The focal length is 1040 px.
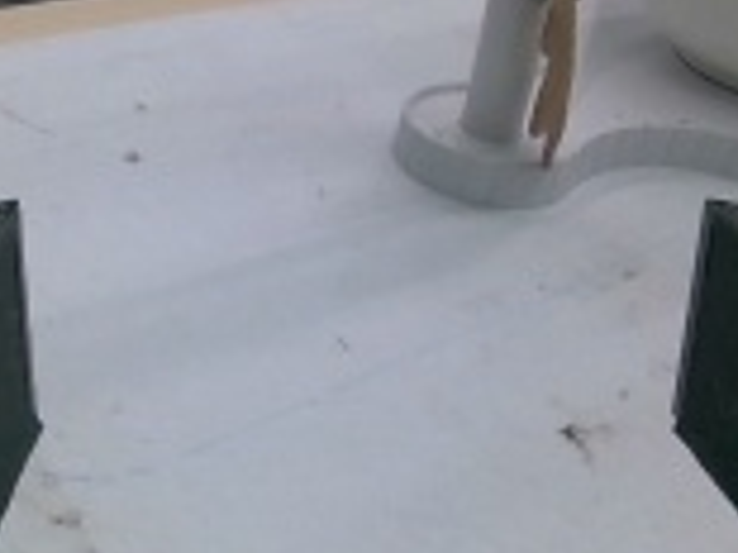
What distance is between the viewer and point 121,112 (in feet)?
1.101

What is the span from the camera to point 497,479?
227mm

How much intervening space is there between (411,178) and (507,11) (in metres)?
0.058

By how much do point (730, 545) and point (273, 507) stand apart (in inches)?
3.76

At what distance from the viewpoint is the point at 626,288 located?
297 mm

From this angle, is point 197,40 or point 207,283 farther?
point 197,40

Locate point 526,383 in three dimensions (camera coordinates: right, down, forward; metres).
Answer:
(0.037, 0.026, 0.255)

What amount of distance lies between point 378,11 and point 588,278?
195 millimetres

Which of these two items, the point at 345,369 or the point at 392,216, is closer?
the point at 345,369

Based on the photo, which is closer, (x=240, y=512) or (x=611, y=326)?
(x=240, y=512)

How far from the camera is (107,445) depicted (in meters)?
0.215

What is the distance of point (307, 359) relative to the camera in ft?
0.817

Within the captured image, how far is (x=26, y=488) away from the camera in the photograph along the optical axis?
0.660 ft

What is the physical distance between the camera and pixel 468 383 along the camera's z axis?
251 millimetres

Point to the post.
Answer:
(502, 30)

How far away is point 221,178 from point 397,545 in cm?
14.3

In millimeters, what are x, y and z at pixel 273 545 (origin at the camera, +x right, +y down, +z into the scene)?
(-19, 52, 201)

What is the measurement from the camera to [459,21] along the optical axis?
44.8 cm
